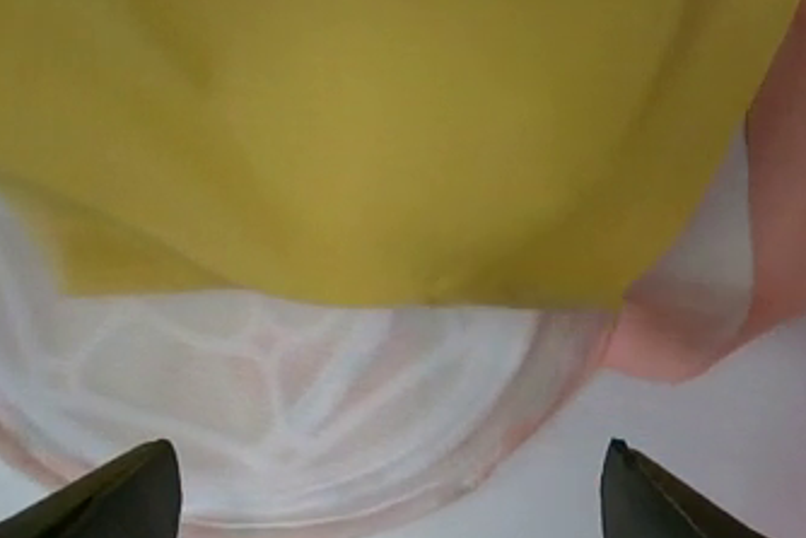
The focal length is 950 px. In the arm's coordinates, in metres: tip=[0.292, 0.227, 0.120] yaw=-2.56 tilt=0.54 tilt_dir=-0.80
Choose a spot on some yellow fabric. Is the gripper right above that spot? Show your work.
Yellow fabric: pixel (339, 42)
Going straight down, the gripper lands at: (442, 307)
Offset right in the image ≈ -0.014 m
Offset up in the image ≈ 0.062 m
Image right, in the arm's axes = (cos(yaw), sin(yaw)) = (cos(-2.56), sin(-2.56)) = (-0.836, -0.549)
Image up, in the arm's axes = (-sin(yaw), cos(yaw)) = (0.549, -0.836)
Move = offset right · image right + offset up · image up = -0.014 · (-0.836, -0.549) + 0.062 · (0.549, -0.836) = (0.046, -0.044) m
Goal = tip + move = (0.292, 0.227) + (0.046, -0.044) = (0.338, 0.183) m
Distance to move = √(0.046² + (-0.044)²) = 0.064 m
Lined up (within 0.02 m)? 0.064 ≥ 0.02, so no
